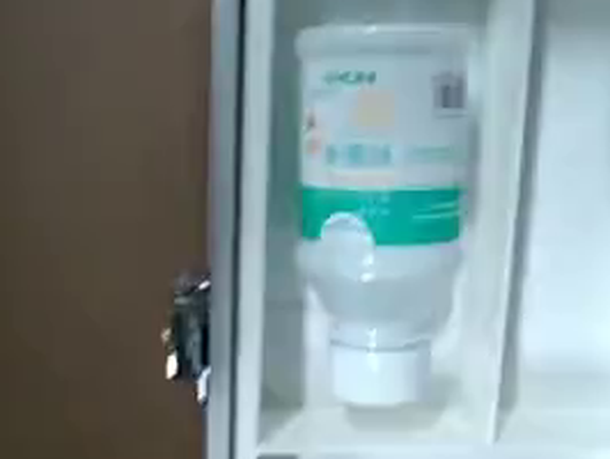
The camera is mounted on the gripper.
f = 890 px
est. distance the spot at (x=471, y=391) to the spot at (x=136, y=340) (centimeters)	13.9
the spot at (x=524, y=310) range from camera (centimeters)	27.3
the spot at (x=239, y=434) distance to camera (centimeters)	23.0
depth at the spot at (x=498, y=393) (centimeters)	26.3
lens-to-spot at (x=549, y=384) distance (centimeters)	27.7
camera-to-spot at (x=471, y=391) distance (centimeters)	26.5
